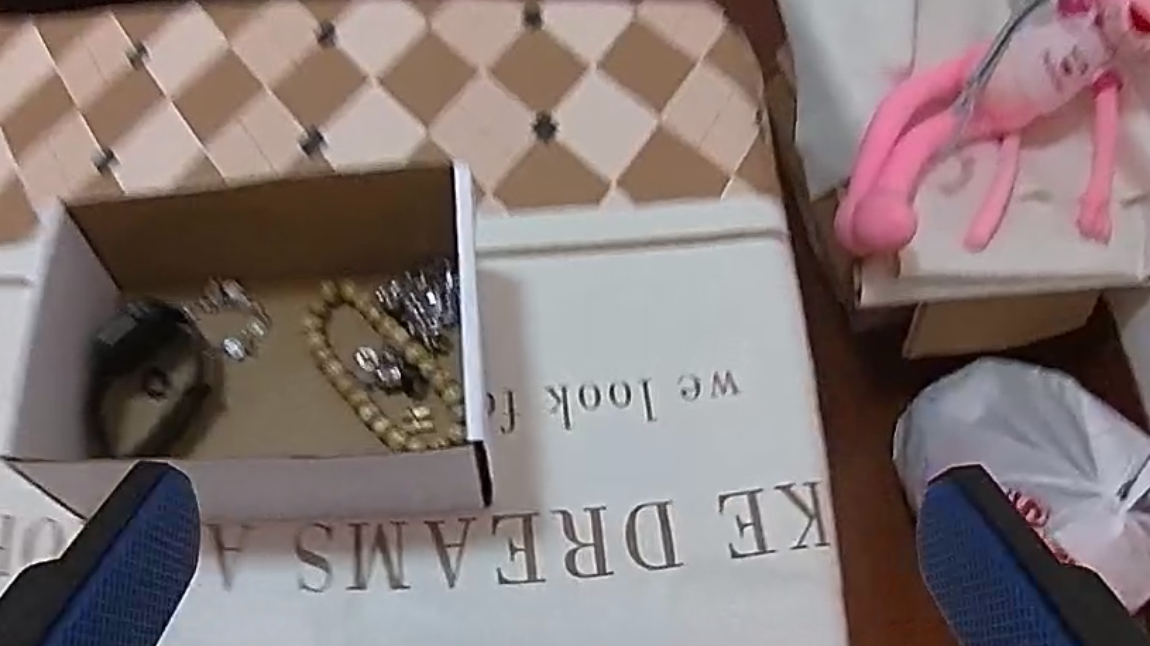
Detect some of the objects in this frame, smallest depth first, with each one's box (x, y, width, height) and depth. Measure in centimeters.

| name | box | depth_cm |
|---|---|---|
| white cardboard box | [3, 165, 488, 357] | 34.6 |
| silver jewelry | [353, 344, 58, 50] | 35.7 |
| black wristwatch | [85, 298, 134, 160] | 35.8 |
| silver jewelry | [374, 258, 86, 96] | 37.6 |
| silver jewelry | [189, 279, 83, 85] | 38.2 |

